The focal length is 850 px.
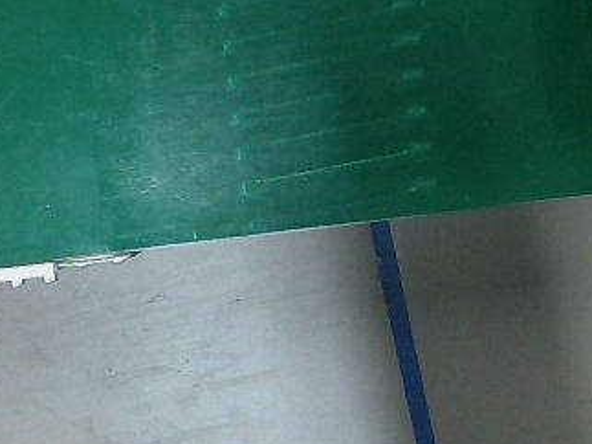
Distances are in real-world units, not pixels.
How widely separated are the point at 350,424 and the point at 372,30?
0.206 m

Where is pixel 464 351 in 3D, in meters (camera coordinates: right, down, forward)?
(0.086, 0.065, 0.436)

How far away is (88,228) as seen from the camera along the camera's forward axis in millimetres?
364

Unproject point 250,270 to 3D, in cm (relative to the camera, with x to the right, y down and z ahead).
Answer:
(-2.3, 2.5, 43.6)

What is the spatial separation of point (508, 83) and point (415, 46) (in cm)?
4.2

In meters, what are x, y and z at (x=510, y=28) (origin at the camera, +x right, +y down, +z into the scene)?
(0.089, -0.081, 0.350)

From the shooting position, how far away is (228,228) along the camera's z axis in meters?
0.360

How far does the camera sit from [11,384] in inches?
17.66

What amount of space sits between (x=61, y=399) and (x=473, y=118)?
0.845 feet

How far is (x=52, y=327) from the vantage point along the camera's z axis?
444 mm

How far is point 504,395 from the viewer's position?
1.439 ft

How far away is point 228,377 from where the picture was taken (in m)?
0.443

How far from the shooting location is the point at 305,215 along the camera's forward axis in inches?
14.11

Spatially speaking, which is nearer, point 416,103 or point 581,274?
point 416,103

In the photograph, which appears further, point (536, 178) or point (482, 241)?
point (482, 241)

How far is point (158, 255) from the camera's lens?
1.433ft

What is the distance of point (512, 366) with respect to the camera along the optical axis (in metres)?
0.436

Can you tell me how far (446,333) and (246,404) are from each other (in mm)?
109

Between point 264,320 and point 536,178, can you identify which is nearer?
point 536,178

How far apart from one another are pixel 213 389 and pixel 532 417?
164mm

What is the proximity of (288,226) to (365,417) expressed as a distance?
135 millimetres
